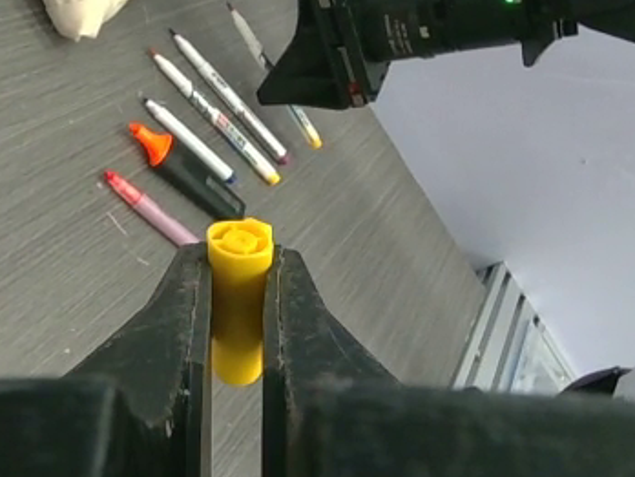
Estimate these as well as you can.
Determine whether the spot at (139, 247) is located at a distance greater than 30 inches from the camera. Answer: No
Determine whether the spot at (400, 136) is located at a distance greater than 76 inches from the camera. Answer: No
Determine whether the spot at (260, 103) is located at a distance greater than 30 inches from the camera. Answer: No
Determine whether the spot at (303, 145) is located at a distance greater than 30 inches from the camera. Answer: No
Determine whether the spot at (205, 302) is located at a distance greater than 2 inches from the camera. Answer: Yes
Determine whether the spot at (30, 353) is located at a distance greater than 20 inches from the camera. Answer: No
